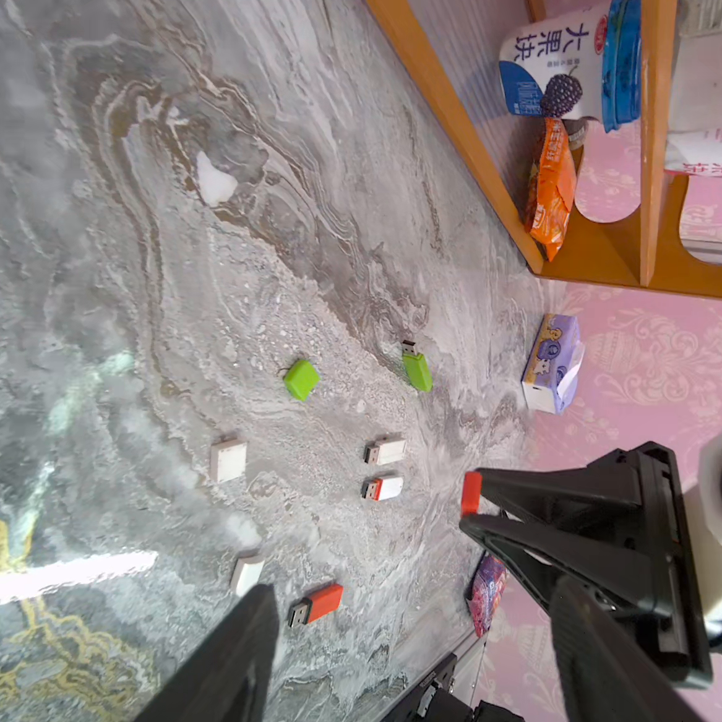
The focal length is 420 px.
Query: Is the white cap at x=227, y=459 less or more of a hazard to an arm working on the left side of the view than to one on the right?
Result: more
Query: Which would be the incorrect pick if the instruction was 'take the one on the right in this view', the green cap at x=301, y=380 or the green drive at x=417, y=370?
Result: the green cap
